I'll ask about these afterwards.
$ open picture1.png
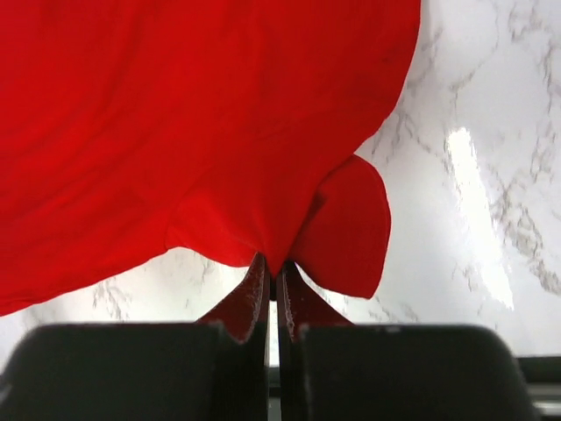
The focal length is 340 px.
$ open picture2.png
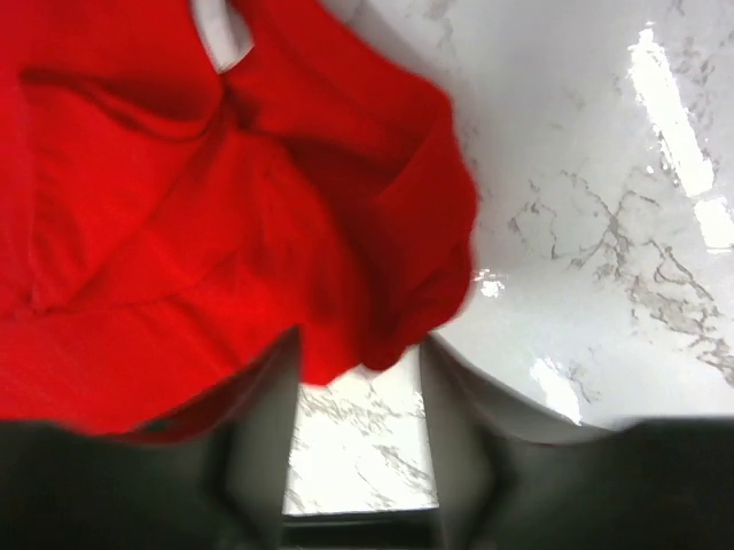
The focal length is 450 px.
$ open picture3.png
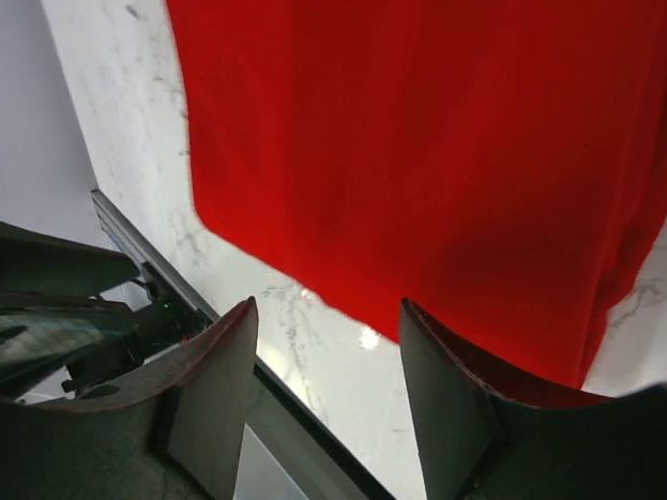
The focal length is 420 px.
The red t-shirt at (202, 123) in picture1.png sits 300 mm from the camera.
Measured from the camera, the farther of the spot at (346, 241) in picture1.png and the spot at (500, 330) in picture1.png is the spot at (500, 330) in picture1.png.
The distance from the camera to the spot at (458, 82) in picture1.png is 223 mm.
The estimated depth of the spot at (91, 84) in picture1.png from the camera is 331 mm.
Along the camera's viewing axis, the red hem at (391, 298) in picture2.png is 153 mm out.
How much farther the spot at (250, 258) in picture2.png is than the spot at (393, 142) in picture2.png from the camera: 34 mm.
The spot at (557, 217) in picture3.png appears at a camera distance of 133 mm.
